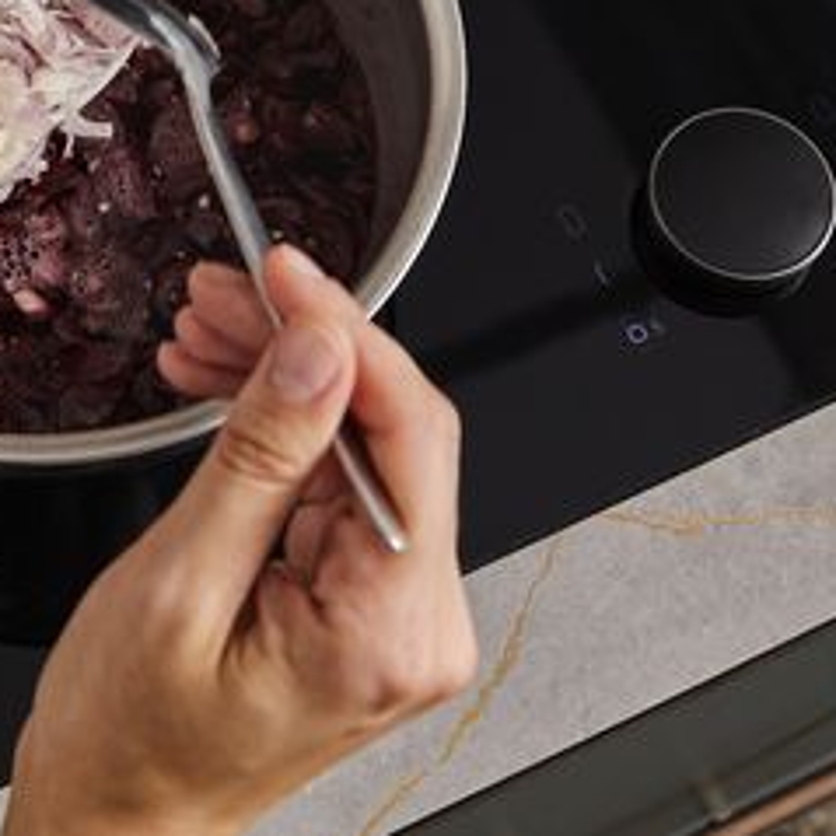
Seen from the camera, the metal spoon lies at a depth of 26.1 in.
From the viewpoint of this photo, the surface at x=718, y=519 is 31.7 in away.
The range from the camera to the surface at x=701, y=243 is 30.4 in.
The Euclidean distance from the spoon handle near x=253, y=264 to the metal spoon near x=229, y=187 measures 0.9 in.
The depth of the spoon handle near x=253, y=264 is 25.5 in.
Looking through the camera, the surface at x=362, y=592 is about 24.2 in away.
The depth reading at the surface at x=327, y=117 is 30.2 in.
